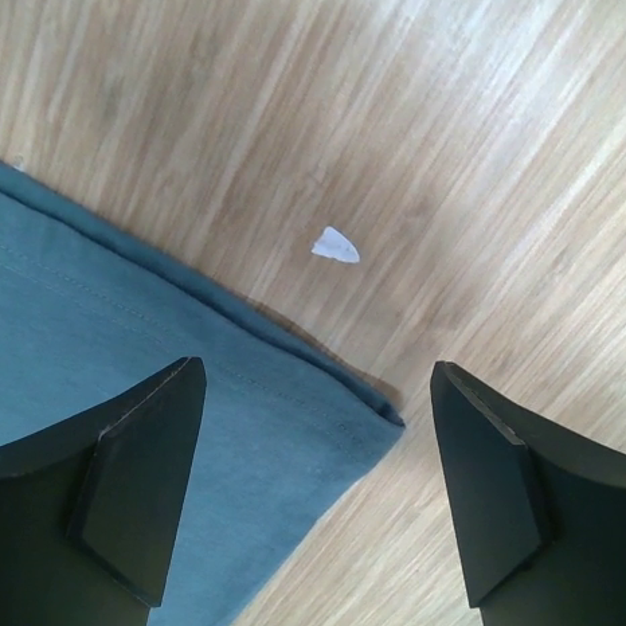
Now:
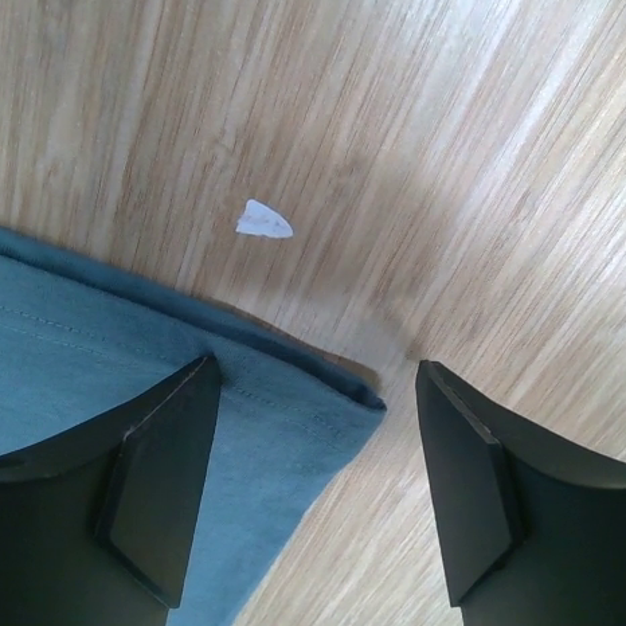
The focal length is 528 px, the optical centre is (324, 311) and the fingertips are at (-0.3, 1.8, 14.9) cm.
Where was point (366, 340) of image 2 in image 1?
[406, 364]
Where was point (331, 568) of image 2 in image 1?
[338, 581]
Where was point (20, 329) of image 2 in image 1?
[99, 312]
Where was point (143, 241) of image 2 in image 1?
[230, 250]
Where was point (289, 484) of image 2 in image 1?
[307, 488]
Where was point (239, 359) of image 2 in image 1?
[281, 365]
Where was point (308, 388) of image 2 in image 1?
[337, 396]
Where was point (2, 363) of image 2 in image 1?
[77, 340]
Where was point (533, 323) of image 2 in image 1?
[557, 367]
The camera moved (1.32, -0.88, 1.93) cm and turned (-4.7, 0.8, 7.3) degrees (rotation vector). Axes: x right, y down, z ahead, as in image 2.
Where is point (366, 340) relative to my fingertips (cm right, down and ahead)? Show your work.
Same point in image 1: (406, 364)
Lens distortion: small
With the camera's turn undone = (406, 364) rotated by (4.7, -0.8, -7.3) degrees = (401, 310)
Disparity in x = 401 − 366 = 35 px
Pixels from centre = 401 − 324 = 77 px
Depth = (focal length × move right − pixels from centre × move ahead) / disparity = (528 × 1.32 − 77 × 1.93) / 35 = (696.96 − 148.61) / 35 = 548.35 / 35 = 15.7 cm
Right of the camera = (x − centre x) × depth / focal length = (366 − 324) × 15.7 / 528 = 1.2 cm
Down from the camera = (y − centre y) × depth / focal length = (340 − 311) × 15.7 / 528 = 0.9 cm
From the fingertips = (right, down, depth) − fingertips = (1.2, 0.9, 15.7) − (-0.3, 1.8, 14.9) = (1.5, -0.9, 0.8) cm
Between the fingers? maybe
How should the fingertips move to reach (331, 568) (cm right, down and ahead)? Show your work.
Same point in image 1: (338, 581)
Lens distortion: small
With the camera's turn undone = (338, 581) rotated by (4.7, -0.8, -7.3) degrees = (360, 525)
Disparity in y = 525 − 568 = -43 px
Pixels from centre = 525 − 311 = 214 px
Depth = (focal length × move down − pixels from centre × move ahead) / disparity = (528 × (-0.88) − 214 × 1.93) / (-43) = (-464.64 − 413.02) / (-43) = -877.66 / (-43) = 20.4 cm
Right of the camera ≈ 0.3 cm
Down from the camera ≈ 10.1 cm
From the fingertips = (right, down, depth) − fingertips = (0.3, 10.1, 20.4) − (-0.3, 1.8, 14.9) = (0.6, 8.3, 5.5) cm
Between the fingers? no
